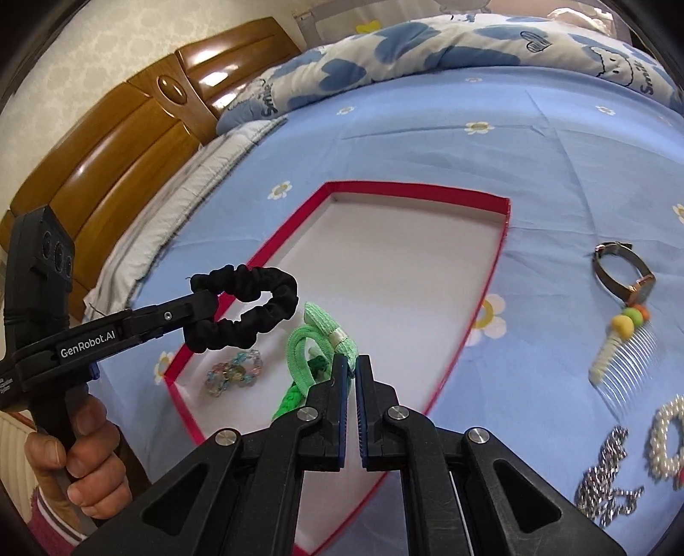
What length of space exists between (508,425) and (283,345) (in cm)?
17.5

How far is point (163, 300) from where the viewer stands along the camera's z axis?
34.7cm

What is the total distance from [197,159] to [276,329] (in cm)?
76.2

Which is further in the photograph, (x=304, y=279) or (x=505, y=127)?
(x=505, y=127)

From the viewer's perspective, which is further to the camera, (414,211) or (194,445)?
(414,211)

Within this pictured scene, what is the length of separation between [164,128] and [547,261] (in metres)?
1.170

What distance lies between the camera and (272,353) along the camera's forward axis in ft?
0.683

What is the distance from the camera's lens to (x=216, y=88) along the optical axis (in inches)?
31.17

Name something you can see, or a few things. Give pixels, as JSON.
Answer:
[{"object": "pearl bracelet", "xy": [661, 432]}, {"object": "black scrunchie", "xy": [246, 308]}, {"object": "green hair tie", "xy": [321, 338]}, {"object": "watch", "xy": [620, 270]}, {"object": "green braided band", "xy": [291, 398]}, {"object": "pillow", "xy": [428, 47]}]

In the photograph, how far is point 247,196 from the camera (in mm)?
430

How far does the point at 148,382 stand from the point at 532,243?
0.437 metres

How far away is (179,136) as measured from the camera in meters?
0.733

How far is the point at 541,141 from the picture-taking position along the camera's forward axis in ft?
0.750

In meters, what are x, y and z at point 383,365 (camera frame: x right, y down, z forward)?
(0.023, 0.048, 0.169)

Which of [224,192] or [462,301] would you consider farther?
[224,192]

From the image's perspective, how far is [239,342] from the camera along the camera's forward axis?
0.553 feet

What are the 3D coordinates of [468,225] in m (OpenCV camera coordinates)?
(0.105, -0.060, 0.207)

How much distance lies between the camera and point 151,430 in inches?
8.05
